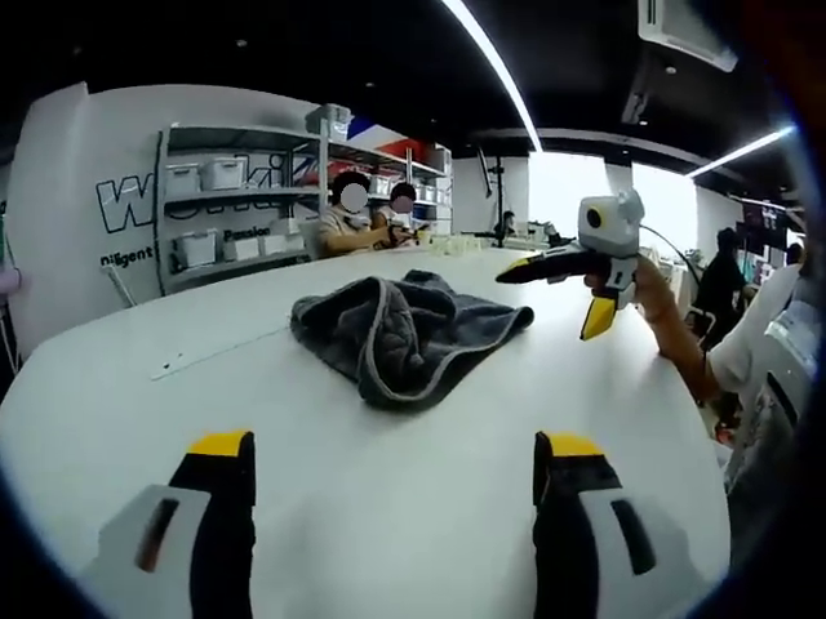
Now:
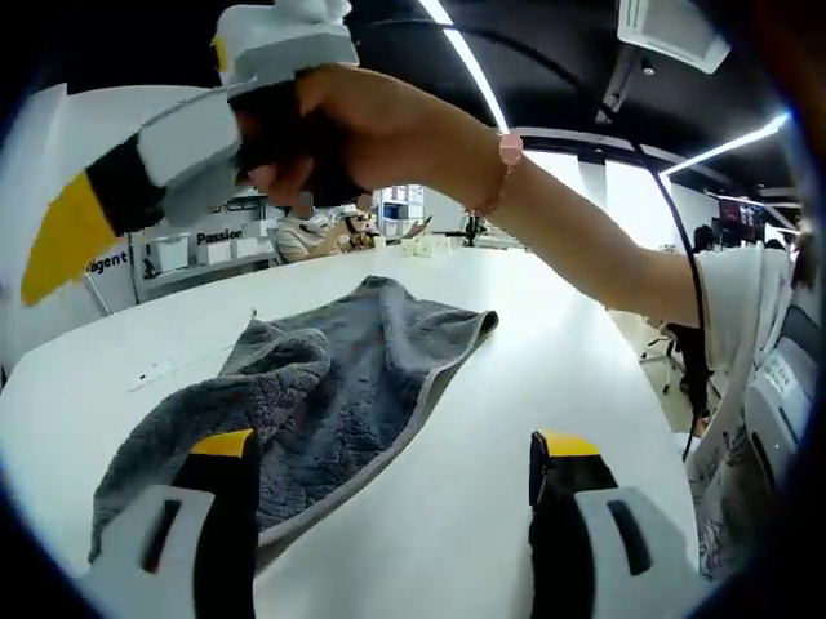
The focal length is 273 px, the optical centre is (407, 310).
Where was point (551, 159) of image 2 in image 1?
[578, 161]
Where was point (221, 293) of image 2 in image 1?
[234, 286]
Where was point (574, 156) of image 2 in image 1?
[601, 158]
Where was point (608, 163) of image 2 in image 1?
[635, 165]
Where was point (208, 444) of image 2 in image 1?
on the gripper
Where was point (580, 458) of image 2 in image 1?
on the gripper
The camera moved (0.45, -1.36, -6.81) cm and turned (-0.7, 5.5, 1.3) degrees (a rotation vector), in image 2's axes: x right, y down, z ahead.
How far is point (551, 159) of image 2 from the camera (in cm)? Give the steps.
Same point in image 1: (578, 161)
Lens distortion: too large to triangulate
Depth ≈ 421.2 cm
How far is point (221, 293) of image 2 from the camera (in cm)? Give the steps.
Same point in image 1: (234, 286)
Lens distortion: too large to triangulate
Depth ≈ 66.3 cm
